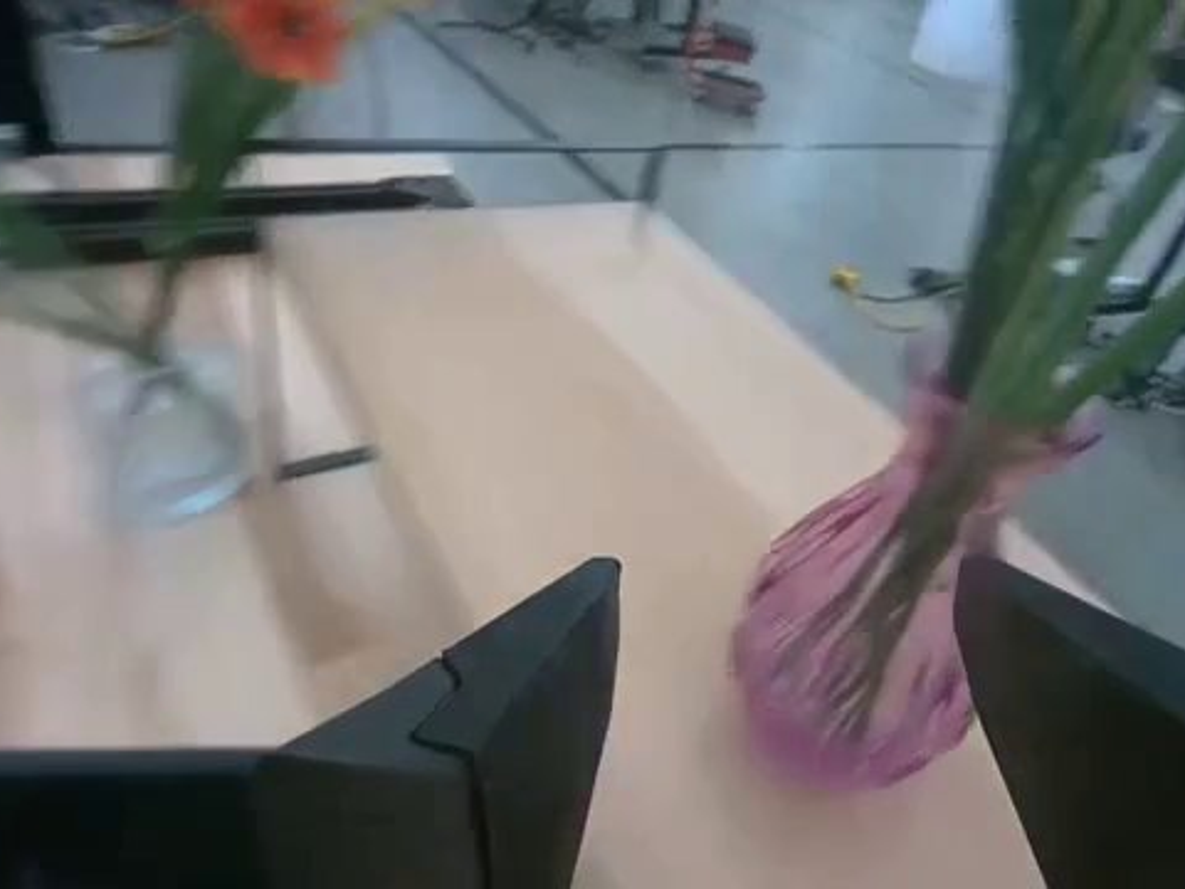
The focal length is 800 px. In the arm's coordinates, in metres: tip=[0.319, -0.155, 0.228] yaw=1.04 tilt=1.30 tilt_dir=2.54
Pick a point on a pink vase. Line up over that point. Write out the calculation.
Pink vase: at (872, 628)
Spot straight below the gripper: below the picture
Offset right in the picture ≈ 0.035 m
Offset up in the picture ≈ 0.036 m
Picture right, in the arm's axes = (cos(yaw), sin(yaw)) = (cos(1.04), sin(1.04)) = (0.506, 0.862)
Picture up, in the arm's axes = (-sin(yaw), cos(yaw)) = (-0.862, 0.506)
Move = offset right · picture right + offset up · picture up = 0.035 · (0.506, 0.862) + 0.036 · (-0.862, 0.506) = (-0.013, 0.048) m
Goal = tip + move = (0.319, -0.155) + (-0.013, 0.048) = (0.306, -0.107) m
Distance to move = √((-0.013)² + 0.048²) = 0.050 m
Lined up already (within 0.02 m)? 0.050 ≥ 0.02, so no
